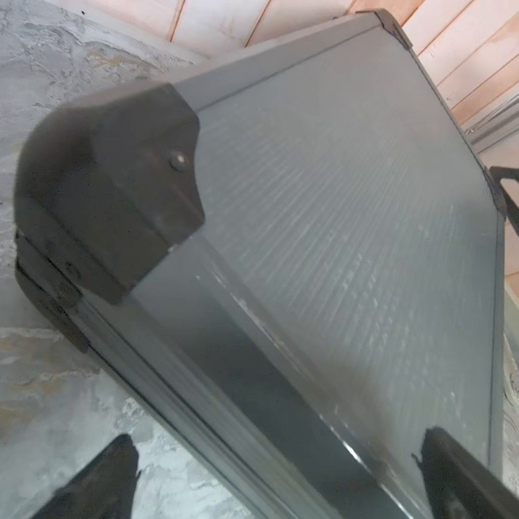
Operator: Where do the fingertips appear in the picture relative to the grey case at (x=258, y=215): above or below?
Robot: below
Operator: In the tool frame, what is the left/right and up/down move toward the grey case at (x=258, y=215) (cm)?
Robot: left by 0.7 centimetres, then up by 5.5 centimetres
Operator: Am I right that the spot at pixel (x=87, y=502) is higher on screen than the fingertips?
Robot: no
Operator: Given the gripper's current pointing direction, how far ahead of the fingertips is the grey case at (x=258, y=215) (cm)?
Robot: about 3.2 centimetres
